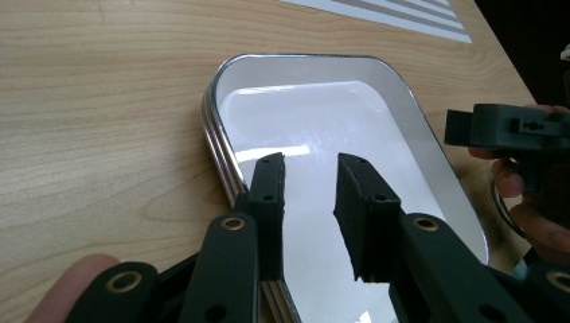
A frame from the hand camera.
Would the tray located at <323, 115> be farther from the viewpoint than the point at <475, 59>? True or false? false
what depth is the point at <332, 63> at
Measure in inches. 7.0in
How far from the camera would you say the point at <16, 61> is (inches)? 4.4in
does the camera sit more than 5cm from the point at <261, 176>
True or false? true
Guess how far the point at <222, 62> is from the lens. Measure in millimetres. 167mm
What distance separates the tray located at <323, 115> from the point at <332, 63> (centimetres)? 3.1cm
